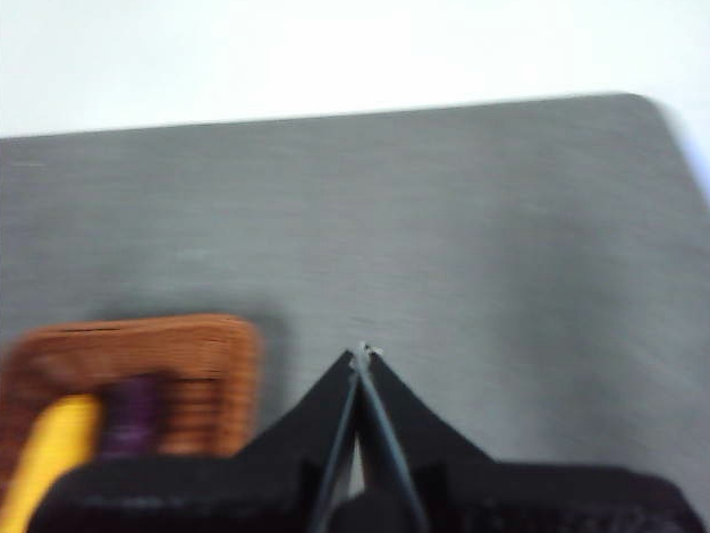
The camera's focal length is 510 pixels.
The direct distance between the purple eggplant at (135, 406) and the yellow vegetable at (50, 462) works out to 0.06 m.
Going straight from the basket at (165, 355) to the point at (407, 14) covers 0.39 m.
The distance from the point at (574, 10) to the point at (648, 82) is 0.16 m.
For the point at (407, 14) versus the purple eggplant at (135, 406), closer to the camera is the purple eggplant at (135, 406).
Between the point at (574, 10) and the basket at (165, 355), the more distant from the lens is the point at (574, 10).
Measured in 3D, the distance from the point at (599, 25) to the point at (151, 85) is 0.48 m.
